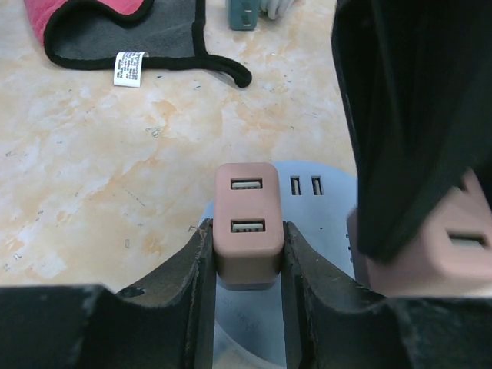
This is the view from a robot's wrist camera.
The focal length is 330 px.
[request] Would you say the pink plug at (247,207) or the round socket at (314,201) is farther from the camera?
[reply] round socket
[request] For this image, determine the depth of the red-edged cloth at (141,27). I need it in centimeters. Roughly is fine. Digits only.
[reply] 30
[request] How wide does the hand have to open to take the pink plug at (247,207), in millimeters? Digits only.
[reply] 25
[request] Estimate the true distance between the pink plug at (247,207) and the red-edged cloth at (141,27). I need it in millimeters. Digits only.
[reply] 253
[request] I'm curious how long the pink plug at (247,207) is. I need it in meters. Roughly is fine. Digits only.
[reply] 0.05
